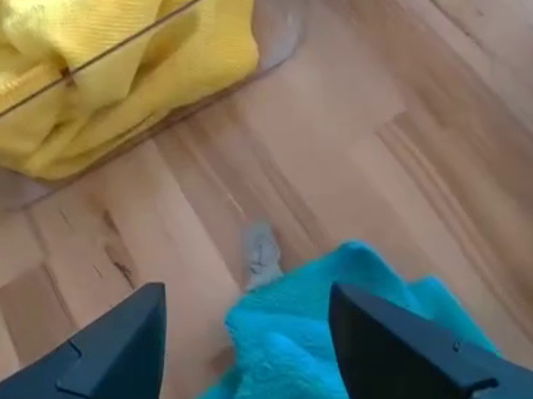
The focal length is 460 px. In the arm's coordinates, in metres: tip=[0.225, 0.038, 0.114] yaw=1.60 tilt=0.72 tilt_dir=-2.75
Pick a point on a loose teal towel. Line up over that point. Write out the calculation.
Loose teal towel: pixel (315, 379)
Going straight down, the gripper lands at: (304, 334)
Gap right in the picture ≈ 0.004 m
Gap up in the picture ≈ -0.020 m
Picture right, in the arm's axes = (cos(yaw), sin(yaw)) = (cos(1.60), sin(1.60)) = (-0.029, 1.000)
Picture up, in the arm's axes = (-sin(yaw), cos(yaw)) = (-1.000, -0.029)
Move = gap right × picture right + gap up × picture up = 0.004 × (-0.029, 1.000) + (-0.020) × (-1.000, -0.029) = (0.020, 0.005) m
New position = tip + move = (0.225, 0.038) + (0.020, 0.005) = (0.245, 0.043) m
Distance to move = √(0.020² + 0.005²) = 0.021 m
Lined up to begin with (within 0.02 m)? 0.021 ≥ 0.02, so no
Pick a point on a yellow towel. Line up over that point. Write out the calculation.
Yellow towel: pixel (54, 53)
Going straight down, the gripper lands at: (304, 334)
Gap right in the picture ≈ -0.100 m
Gap up in the picture ≈ 0.126 m
Picture right, in the arm's axes = (cos(yaw), sin(yaw)) = (cos(1.60), sin(1.60)) = (-0.029, 1.000)
Picture up, in the arm's axes = (-sin(yaw), cos(yaw)) = (-1.000, -0.029)
Move = gap right × picture right + gap up × picture up = -0.100 × (-0.029, 1.000) + 0.126 × (-1.000, -0.029) = (-0.123, -0.104) m
New position = tip + move = (0.225, 0.038) + (-0.123, -0.104) = (0.102, -0.066) m
Distance to move = √((-0.123)² + (-0.104)²) = 0.161 m
Lined up to begin with (within 0.02 m)? 0.161 ≥ 0.02, so no
